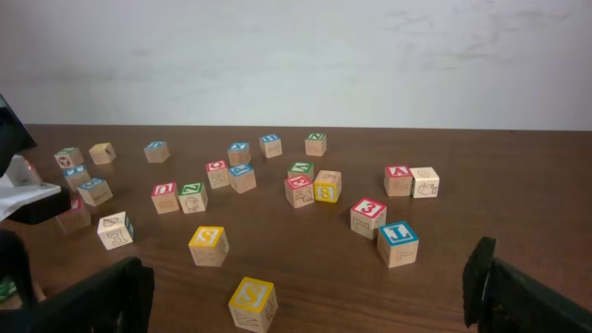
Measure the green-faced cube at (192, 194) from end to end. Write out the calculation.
True span ≈ 3.8 cm
Edge pixels: (190, 184), (196, 212)
Span in the image = sqrt((196 - 190)^2 + (212 - 184)^2) = 29 px
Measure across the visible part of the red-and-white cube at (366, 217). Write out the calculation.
True span ≈ 4.1 cm
Edge pixels: (359, 233), (375, 201)
Span in the image = sqrt((375 - 359)^2 + (233 - 201)^2) = 36 px
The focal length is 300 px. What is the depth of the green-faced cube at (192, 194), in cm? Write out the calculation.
Distance from the camera = focal length * true span / span in the image = 300 * 3.8 / 29 = 39.3 cm
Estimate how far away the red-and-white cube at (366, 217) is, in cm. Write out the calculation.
Distance from the camera = focal length * true span / span in the image = 300 * 4.1 / 36 = 34.2 cm
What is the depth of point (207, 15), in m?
0.58
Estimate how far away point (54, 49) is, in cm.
71.8
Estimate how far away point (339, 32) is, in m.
0.54
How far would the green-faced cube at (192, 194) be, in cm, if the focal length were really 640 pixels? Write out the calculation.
Distance from the camera = focal length * true span / span in the image = 640 * 3.8 / 29 = 83.9 cm
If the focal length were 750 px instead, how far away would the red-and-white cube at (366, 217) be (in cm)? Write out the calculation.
Distance from the camera = focal length * true span / span in the image = 750 * 4.1 / 36 = 85.4 cm
